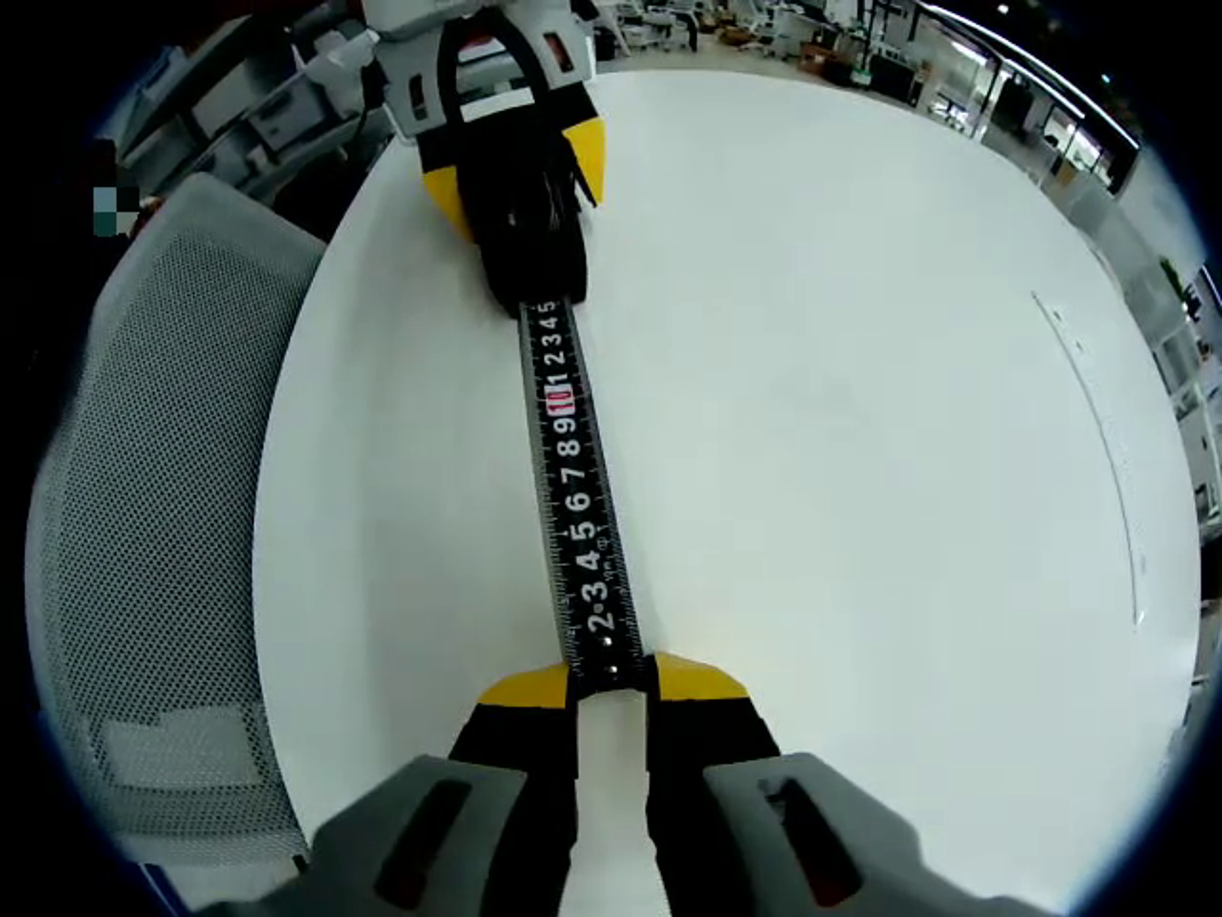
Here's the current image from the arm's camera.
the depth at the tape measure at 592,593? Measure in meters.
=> 0.122 m.
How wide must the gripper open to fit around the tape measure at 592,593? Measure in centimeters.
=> 2.4 cm.
